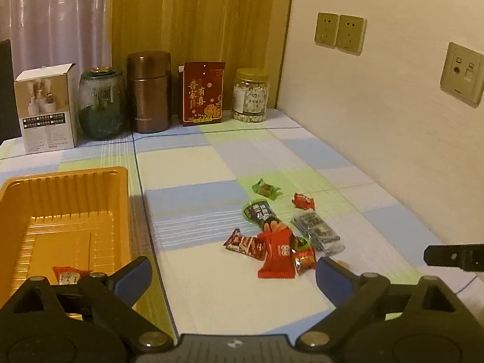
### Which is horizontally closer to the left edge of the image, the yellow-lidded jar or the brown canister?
the brown canister

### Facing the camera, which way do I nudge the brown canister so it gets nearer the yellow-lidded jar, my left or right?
left

